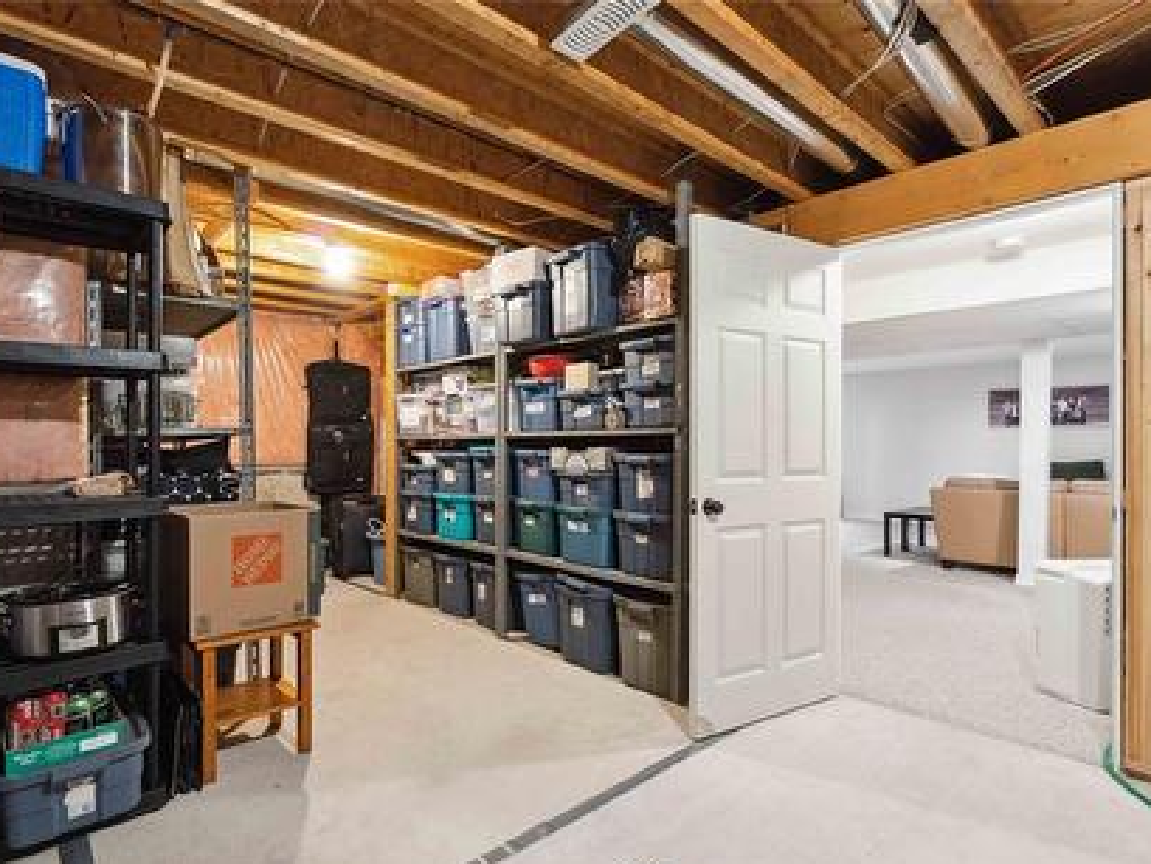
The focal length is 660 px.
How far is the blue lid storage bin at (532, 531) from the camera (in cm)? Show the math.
Edge pixels: (535, 501), (535, 553)
True size ≈ 32.2 cm
Apparent size = 553 - 501 = 52 px
Distance from the camera = focal length · true size / apparent size = 660 · 32.2 / 52 = 408.7 cm
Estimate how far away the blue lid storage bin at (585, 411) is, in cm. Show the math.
Edge pixels: (559, 411), (606, 411)
True size ≈ 27.2 cm
Apparent size = 606 - 559 = 47 px
Distance from the camera = focal length · true size / apparent size = 660 · 27.2 / 47 = 382.0 cm
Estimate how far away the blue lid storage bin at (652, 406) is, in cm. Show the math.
Edge pixels: (623, 406), (676, 406)
True size ≈ 27.2 cm
Apparent size = 676 - 623 = 53 px
Distance from the camera = focal length · true size / apparent size = 660 · 27.2 / 53 = 338.7 cm
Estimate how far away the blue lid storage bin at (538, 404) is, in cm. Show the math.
Edge pixels: (535, 378), (535, 432)
True size ≈ 33.0 cm
Apparent size = 432 - 378 = 54 px
Distance from the camera = focal length · true size / apparent size = 660 · 33.0 / 54 = 403.3 cm
